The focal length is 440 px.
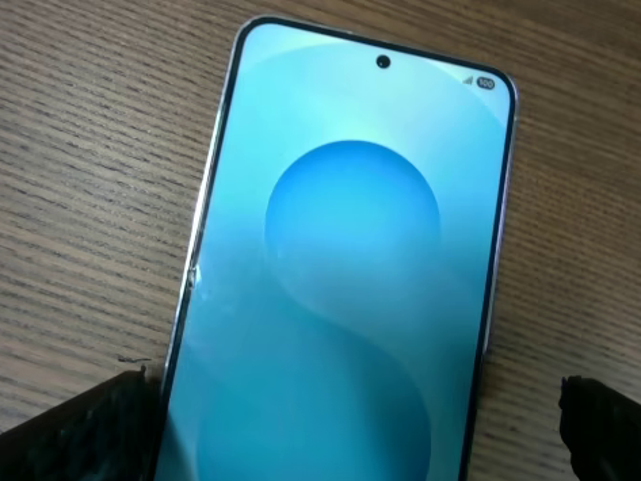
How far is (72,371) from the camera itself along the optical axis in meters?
0.106

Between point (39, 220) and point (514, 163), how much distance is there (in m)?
0.121

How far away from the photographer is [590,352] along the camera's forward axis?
112 mm

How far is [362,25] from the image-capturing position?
0.119 meters

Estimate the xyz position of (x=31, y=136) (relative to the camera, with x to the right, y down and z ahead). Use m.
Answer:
(-0.069, -0.025, 0.112)

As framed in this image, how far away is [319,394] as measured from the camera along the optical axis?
0.332ft

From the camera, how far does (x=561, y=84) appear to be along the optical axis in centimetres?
12.0

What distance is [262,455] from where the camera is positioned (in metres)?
0.099

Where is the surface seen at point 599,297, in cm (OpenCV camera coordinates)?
(7.7, 1.6, 11.4)

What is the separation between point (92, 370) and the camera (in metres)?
0.107

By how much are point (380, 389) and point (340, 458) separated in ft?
0.058

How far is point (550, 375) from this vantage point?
111mm

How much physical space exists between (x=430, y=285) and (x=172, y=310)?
0.063 metres

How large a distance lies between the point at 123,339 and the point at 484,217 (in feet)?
0.304

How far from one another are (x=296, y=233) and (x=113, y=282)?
0.147 feet

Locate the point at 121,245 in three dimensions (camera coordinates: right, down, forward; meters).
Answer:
(-0.047, 0.001, 0.110)

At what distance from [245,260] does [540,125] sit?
0.291 ft

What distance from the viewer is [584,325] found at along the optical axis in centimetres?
11.3
